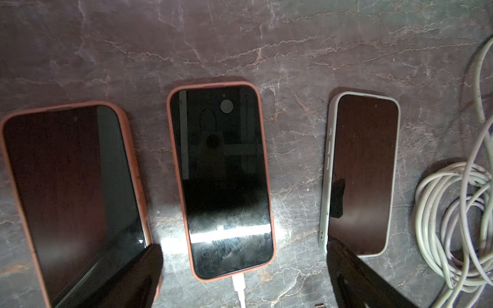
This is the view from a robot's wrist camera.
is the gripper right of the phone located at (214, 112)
yes

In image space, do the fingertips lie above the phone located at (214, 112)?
no

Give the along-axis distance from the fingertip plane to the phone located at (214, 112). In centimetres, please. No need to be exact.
8

